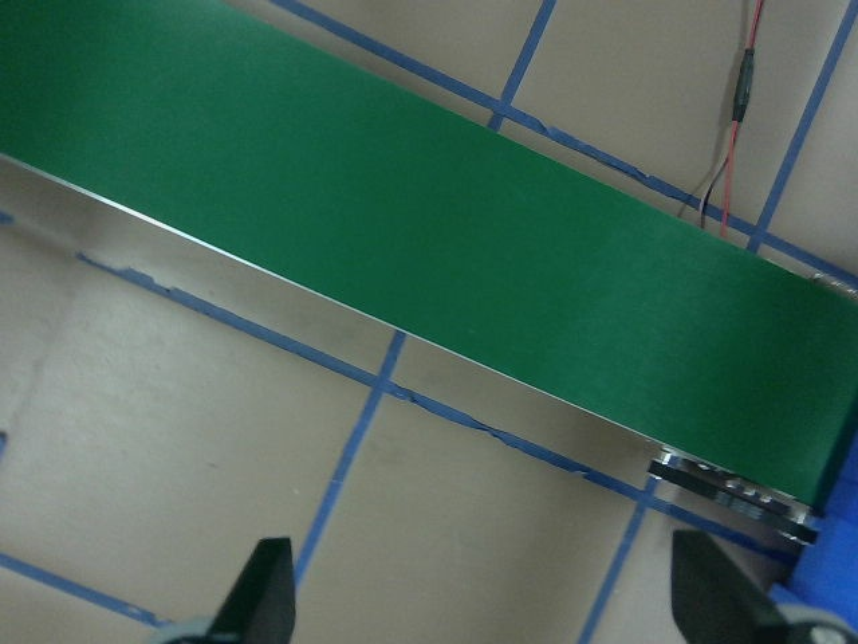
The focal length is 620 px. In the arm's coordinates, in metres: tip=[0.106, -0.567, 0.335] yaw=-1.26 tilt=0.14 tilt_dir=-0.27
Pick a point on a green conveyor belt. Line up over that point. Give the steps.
Green conveyor belt: at (182, 110)
Going straight down, the gripper lands at: (416, 408)
Error right in the image ≈ -0.153 m
Error up in the image ≈ 0.208 m
Image right, in the arm's axes = (cos(yaw), sin(yaw)) = (cos(-1.26), sin(-1.26)) = (0.306, -0.952)
Image up, in the arm's axes = (-sin(yaw), cos(yaw)) = (0.952, 0.306)
Move = error right · image right + error up · image up = -0.153 · (0.306, -0.952) + 0.208 · (0.952, 0.306) = (0.151, 0.209) m
Target = tip + move = (0.106, -0.567) + (0.151, 0.209) = (0.257, -0.358) m
Distance to move = √(0.151² + 0.209²) = 0.258 m
Lined up before the move (within 0.02 m)? 0.258 ≥ 0.02, so no
